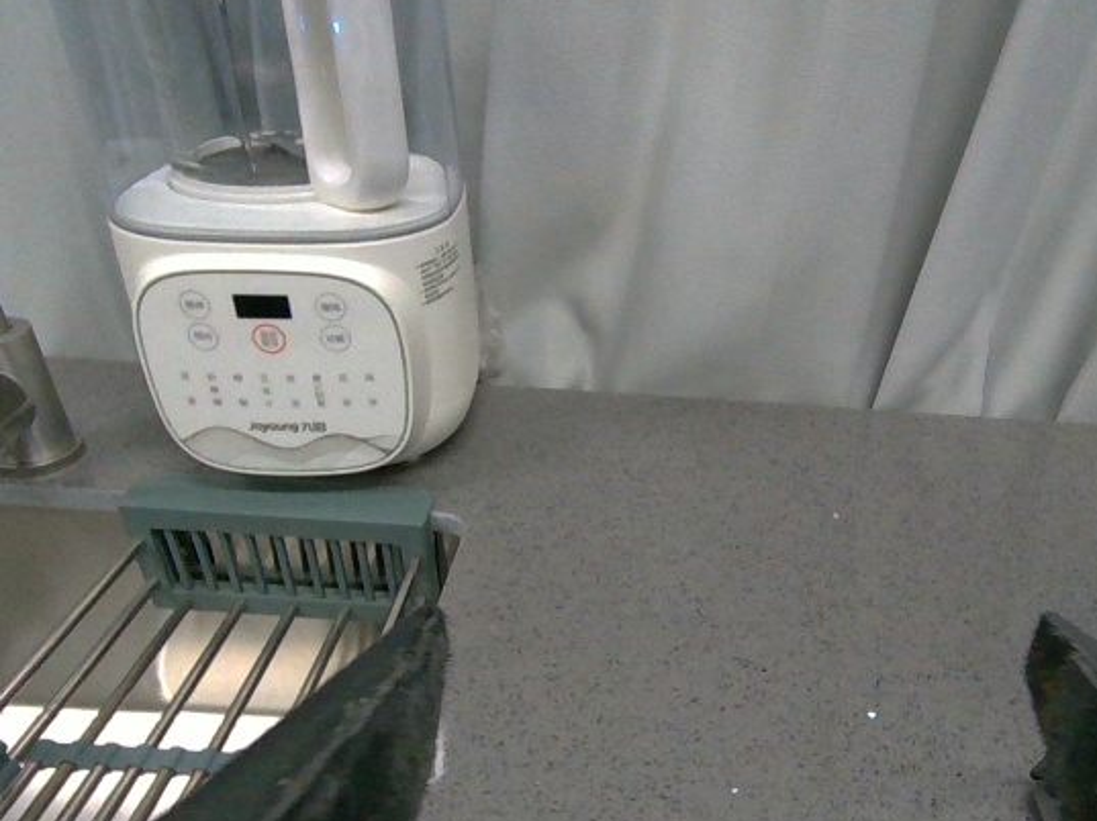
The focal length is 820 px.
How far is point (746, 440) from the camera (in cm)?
63.0
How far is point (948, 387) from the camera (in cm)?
68.7
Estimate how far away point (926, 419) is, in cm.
68.0
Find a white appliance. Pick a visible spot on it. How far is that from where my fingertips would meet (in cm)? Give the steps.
Where the fingertips would meet: pixel (736, 632), depth ≈ 10.2 cm
White appliance: pixel (293, 248), depth ≈ 44.3 cm
Forward = object depth - fingertip depth = 44.3 - 10.2 = 34.1 cm
Right of the fingertips ≈ -20.7 cm
Down from the fingertips ≈ -14.8 cm
Straight-line distance = √(forward² + right² + down²) = √(34.1² + (-20.7)² + (-14.8)²) = 42.5 cm
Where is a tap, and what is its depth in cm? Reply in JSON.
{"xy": [37, 442], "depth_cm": 52.6}
